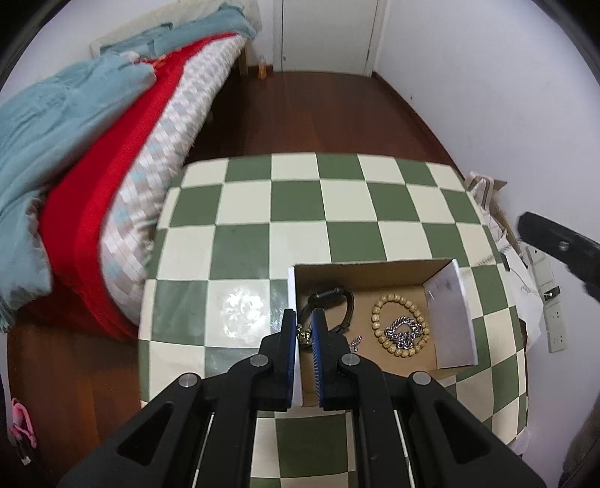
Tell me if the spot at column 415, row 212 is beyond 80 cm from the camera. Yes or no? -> No.
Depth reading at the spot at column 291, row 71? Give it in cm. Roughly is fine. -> 165
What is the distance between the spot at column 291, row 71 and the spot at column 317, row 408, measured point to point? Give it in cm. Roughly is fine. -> 236
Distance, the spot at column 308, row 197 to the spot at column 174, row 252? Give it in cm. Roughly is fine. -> 21
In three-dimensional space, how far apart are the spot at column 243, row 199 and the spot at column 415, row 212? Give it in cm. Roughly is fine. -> 27
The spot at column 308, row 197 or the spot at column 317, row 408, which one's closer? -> spot at column 317, row 408
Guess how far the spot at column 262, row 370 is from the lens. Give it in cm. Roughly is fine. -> 7
